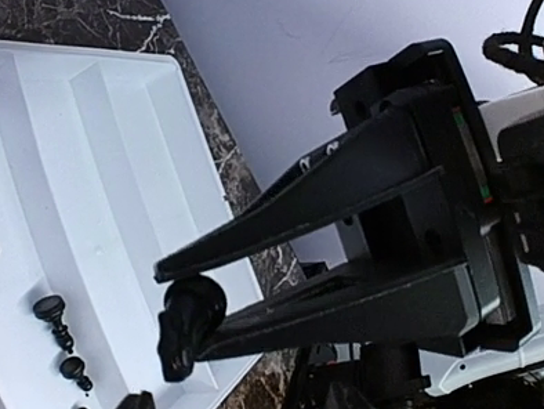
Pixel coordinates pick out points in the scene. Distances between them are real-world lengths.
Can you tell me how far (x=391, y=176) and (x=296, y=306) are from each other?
4.4 cm

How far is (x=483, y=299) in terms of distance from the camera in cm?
12.5

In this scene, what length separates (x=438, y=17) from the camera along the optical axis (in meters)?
0.51

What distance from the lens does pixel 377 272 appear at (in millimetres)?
140

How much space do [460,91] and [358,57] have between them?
45.1 centimetres

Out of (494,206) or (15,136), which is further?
(15,136)

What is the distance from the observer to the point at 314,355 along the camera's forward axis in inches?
21.83

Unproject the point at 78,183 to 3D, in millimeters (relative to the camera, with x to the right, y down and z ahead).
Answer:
(-135, -13, 311)

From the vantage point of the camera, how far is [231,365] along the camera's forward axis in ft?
1.21

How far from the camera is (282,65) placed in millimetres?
582

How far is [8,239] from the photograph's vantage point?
0.807 feet

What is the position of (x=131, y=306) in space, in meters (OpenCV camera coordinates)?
(-0.100, 0.074, 0.327)

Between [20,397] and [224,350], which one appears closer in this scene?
[224,350]

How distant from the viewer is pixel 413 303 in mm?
123

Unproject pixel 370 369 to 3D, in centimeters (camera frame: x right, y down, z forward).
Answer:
(10.5, 17.4, 47.5)

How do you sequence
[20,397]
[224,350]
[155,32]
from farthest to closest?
1. [155,32]
2. [20,397]
3. [224,350]

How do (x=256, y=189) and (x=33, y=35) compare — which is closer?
(x=33, y=35)

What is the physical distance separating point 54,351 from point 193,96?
0.33 m

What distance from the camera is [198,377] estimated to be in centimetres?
33.7

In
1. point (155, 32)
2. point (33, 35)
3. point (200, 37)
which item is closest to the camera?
point (33, 35)

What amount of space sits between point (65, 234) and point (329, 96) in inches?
16.34

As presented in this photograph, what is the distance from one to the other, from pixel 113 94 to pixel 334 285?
28.1 cm

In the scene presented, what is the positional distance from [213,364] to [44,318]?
159 millimetres
